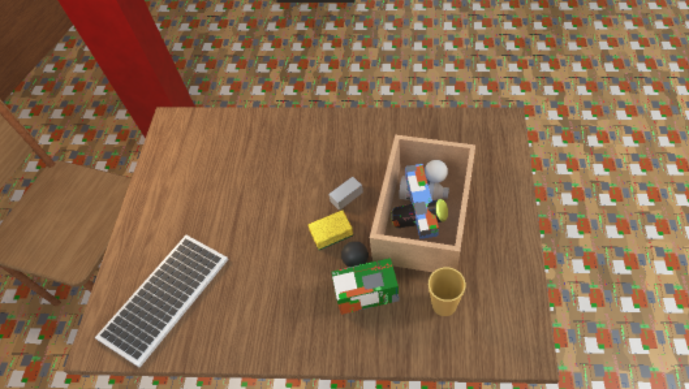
The z-distance from the camera to the sponge @ <331, 229> is 1.34 meters.
Relative to the camera, the can @ <409, 214> sits at a depth of 1.30 meters.
The z-distance from the camera to the keyboard @ <162, 301> is 1.30 meters.
The image puts the box @ <365, 285> at a depth of 1.19 meters.
